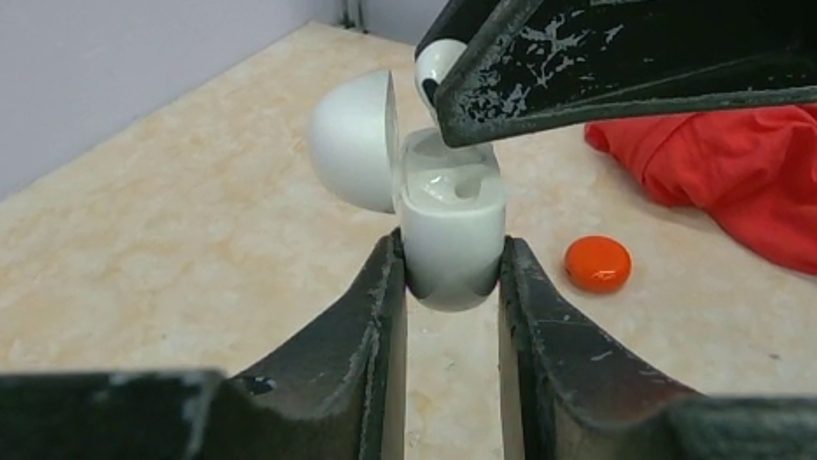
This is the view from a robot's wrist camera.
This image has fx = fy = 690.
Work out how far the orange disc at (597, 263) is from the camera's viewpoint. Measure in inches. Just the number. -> 19.6
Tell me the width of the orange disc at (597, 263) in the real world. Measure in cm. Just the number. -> 4.8
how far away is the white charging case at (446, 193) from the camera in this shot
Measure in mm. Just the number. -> 130
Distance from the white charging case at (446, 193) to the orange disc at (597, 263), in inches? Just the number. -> 15.3
